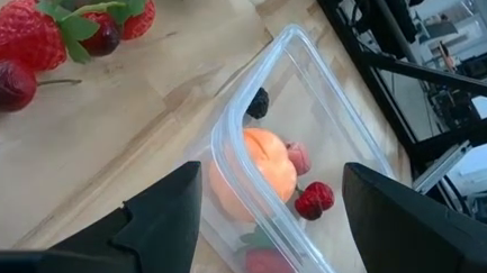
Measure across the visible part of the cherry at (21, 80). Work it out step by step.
Real size ≈ 1.8 cm
Endpoints: (21, 63), (21, 108)
Apparent size = 108 - 63 = 45 px
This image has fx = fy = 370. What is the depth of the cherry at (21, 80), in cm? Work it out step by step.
Distance = focal length * real size / apparent size = 370 * 1.8 / 45 = 14.8 cm
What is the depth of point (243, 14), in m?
0.381
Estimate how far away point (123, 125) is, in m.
0.197
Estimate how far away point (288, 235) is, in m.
0.163
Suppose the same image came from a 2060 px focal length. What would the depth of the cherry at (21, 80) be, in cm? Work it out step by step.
Distance = focal length * real size / apparent size = 2060 * 1.8 / 45 = 82.4 cm
